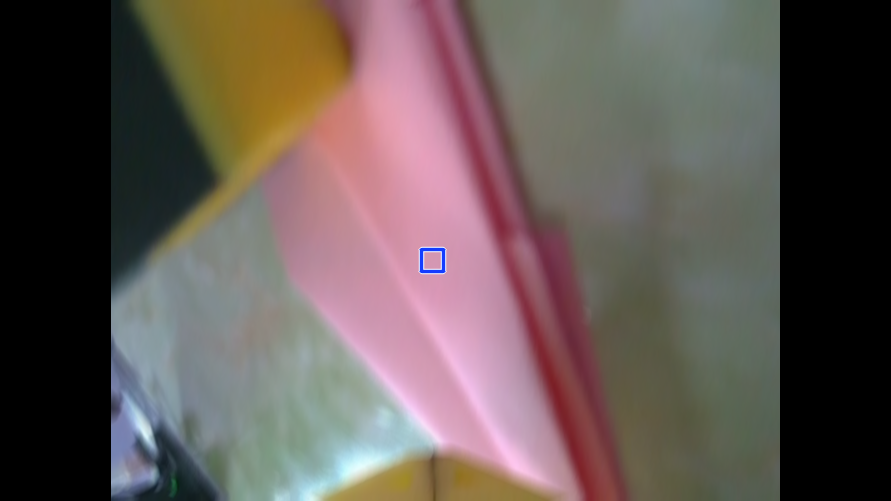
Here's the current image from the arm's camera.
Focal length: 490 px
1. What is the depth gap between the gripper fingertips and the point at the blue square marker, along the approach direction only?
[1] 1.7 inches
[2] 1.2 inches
[2]
